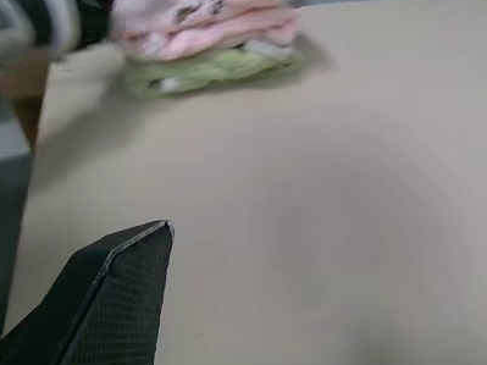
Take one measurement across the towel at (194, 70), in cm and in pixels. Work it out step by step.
Physical size ≈ 17.4 cm
Edges: (125, 82), (299, 54)
Apparent size = √((299 − 125)² + (82 − 54)²) = 176 px
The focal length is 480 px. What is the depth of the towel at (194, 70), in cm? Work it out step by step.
Depth = focal length × physical size / apparent size = 480 × 17.4 / 176 = 47.5 cm
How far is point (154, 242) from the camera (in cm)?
9.1
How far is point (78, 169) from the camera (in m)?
0.353
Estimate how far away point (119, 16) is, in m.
0.411
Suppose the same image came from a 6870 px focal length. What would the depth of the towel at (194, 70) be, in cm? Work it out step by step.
Depth = focal length × physical size / apparent size = 6870 × 17.4 / 176 = 679.2 cm
